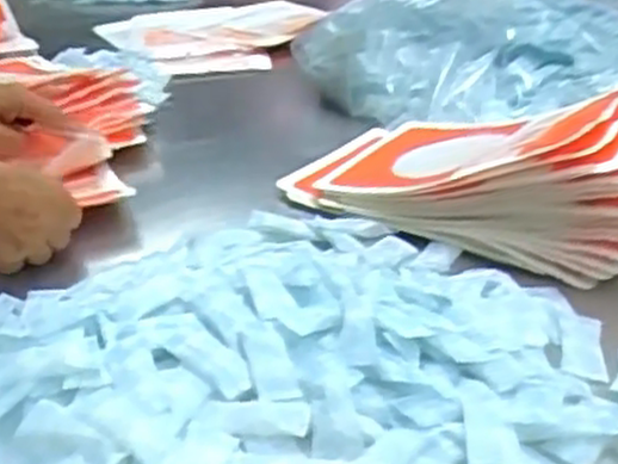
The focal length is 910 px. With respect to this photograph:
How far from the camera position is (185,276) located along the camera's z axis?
0.638 meters

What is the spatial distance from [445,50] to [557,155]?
383mm

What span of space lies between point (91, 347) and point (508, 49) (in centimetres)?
59.9

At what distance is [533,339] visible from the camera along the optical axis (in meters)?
0.589

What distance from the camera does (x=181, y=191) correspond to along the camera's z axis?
2.903ft

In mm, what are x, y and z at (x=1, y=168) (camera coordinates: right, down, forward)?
(-233, -48, 691)

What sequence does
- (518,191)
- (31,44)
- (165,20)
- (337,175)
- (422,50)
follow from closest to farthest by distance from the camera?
(518,191)
(337,175)
(422,50)
(31,44)
(165,20)

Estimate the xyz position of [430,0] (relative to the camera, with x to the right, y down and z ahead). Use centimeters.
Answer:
(13.5, -25.8, 101.9)

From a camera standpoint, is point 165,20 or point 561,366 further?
point 165,20

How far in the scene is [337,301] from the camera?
0.610m

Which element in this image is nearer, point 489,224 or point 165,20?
point 489,224

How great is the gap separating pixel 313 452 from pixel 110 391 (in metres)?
0.126

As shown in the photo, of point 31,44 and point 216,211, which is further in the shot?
point 31,44

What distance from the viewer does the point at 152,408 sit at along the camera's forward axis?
0.528m

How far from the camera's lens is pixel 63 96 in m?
1.011

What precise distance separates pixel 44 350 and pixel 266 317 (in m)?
0.141

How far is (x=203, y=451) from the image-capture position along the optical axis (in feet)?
1.670

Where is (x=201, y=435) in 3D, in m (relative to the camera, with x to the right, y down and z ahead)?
(-0.061, 0.116, 0.519)

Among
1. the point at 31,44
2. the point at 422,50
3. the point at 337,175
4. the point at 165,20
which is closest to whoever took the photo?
the point at 337,175

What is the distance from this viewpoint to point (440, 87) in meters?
0.940

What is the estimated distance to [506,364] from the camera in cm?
56.0

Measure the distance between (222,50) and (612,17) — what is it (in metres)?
0.538

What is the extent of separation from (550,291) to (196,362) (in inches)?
10.46
